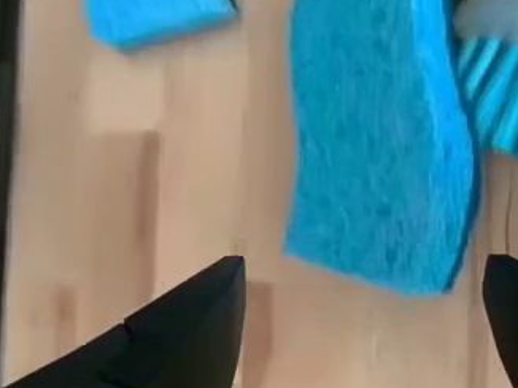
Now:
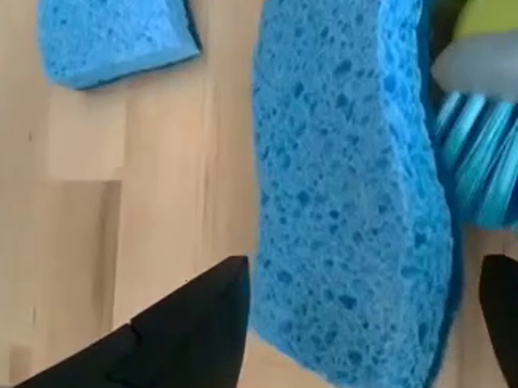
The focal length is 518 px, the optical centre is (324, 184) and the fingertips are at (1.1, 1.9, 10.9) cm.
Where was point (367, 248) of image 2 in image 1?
[401, 164]
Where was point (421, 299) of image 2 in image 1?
[449, 203]
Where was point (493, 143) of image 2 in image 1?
[507, 80]
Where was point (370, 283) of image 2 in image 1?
[404, 193]
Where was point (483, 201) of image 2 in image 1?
[498, 127]
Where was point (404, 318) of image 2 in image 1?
[434, 219]
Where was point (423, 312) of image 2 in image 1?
[450, 214]
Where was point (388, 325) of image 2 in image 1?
[421, 225]
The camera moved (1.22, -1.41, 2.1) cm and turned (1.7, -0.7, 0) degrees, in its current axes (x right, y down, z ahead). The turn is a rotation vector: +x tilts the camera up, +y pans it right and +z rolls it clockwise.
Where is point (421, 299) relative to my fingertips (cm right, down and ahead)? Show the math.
Same point in image 1: (449, 203)
Lens distortion: small
Without the rotation = (449, 203) rotated by (-1.7, 0.7, 0) degrees = (456, 218)
Parallax in y = 218 - 299 = -81 px
Pixels from centre = 218 - 184 = 34 px
Depth = (focal length · move down - pixels from centre · move ahead) / parallax = (518 · (-1.41) - 34 · 2.1) / (-81) = (-730.38 - 71.4) / (-81) = -801.78 / (-81) = 9.9 cm
Right of the camera = (x - centre x) · depth / focal length = (421 - 324) · 9.9 / 518 = 1.9 cm
Down from the camera = (y - centre y) · depth / focal length = (299 - 184) · 9.9 / 518 = 2.2 cm
From the fingertips = (right, down, depth) - fingertips = (1.9, 2.2, 9.9) - (1.1, 1.9, 10.9) = (0.8, 0.3, -1.0) cm
Between the fingers? yes
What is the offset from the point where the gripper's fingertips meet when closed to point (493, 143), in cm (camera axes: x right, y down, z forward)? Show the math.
Same point in image 1: (507, 80)
Lens distortion: small
Without the rotation = (507, 80) rotated by (-1.7, 0.7, 0) degrees = (513, 95)
Parallax in y = 95 - 143 = -48 px
Pixels from centre = 95 - 184 = -89 px
Depth = (focal length · move down - pixels from centre · move ahead) / parallax = (518 · (-1.41) - (-89) · 2.1) / (-48) = (-730.38 - (-186.9)) / (-48) = -543.48 / (-48) = 11.3 cm
Right of the camera = (x - centre x) · depth / focal length = (493 - 324) · 11.3 / 518 = 3.7 cm
Down from the camera = (y - centre y) · depth / focal length = (143 - 184) · 11.3 / 518 = -0.9 cm
From the fingertips = (right, down, depth) - fingertips = (3.7, -0.9, 11.3) - (1.1, 1.9, 10.9) = (2.6, -2.8, 0.4) cm
Between the fingers? no
